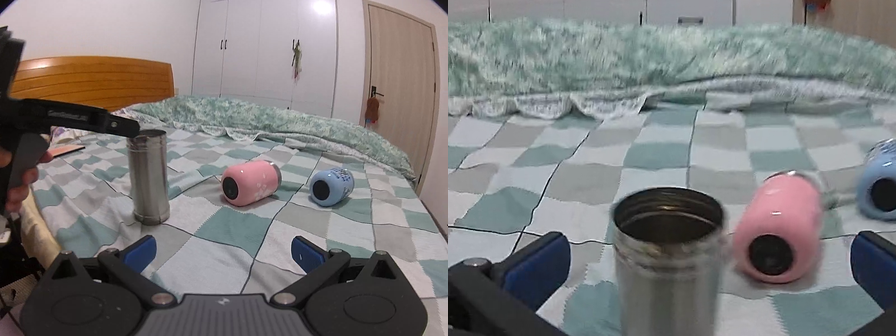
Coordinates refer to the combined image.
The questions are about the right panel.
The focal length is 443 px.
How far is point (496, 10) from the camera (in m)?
2.147
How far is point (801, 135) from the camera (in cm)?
84.6
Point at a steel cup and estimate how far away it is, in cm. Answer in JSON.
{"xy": [667, 273], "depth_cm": 21.8}
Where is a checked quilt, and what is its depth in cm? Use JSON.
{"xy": [525, 169], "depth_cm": 64.6}
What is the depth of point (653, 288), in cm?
22.1
